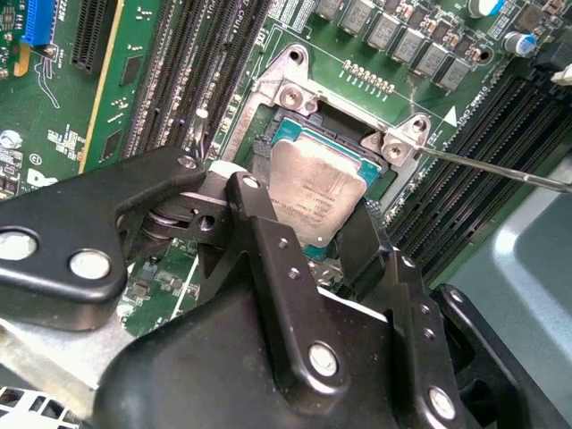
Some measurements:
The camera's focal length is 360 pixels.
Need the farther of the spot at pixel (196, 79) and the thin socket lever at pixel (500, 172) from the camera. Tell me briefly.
The spot at pixel (196, 79), by depth.
